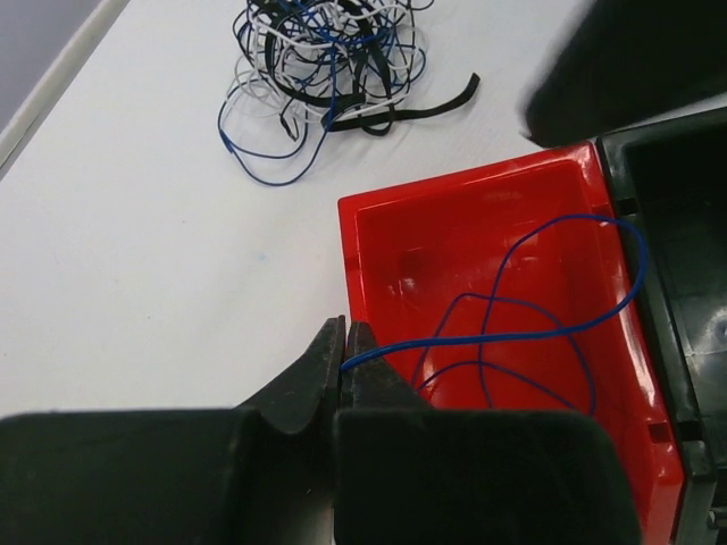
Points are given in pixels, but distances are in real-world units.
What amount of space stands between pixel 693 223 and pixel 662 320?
0.104 meters

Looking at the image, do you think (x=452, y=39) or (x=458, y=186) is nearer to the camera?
(x=458, y=186)

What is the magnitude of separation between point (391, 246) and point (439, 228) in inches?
1.12

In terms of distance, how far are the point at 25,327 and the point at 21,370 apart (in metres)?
0.035

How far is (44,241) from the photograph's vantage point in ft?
1.250

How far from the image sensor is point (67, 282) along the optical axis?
36.4 cm

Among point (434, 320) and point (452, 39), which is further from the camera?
point (452, 39)

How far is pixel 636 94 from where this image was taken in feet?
0.225

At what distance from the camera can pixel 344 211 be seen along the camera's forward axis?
0.719 ft

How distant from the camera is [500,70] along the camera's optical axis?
0.295m

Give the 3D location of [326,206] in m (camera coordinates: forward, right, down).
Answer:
(0.310, -0.028, -0.051)

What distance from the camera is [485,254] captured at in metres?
0.268

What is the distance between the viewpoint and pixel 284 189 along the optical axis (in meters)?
0.322

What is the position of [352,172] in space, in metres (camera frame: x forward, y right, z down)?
(0.310, -0.010, -0.074)

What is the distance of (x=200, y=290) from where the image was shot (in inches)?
12.79

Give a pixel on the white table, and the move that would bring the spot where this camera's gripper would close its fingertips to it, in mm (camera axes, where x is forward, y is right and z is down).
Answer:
(149,251), offset (196, -164, -38)

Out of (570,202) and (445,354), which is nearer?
(570,202)

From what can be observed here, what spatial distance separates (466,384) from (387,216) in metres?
0.109
